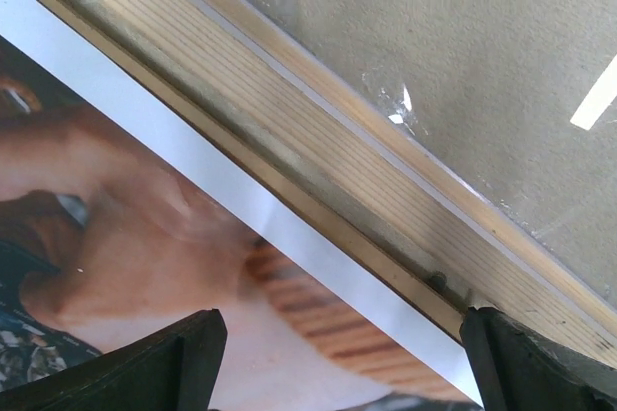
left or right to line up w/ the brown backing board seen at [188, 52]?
left

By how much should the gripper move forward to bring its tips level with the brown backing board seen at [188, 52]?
4.6 cm

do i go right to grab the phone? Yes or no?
no

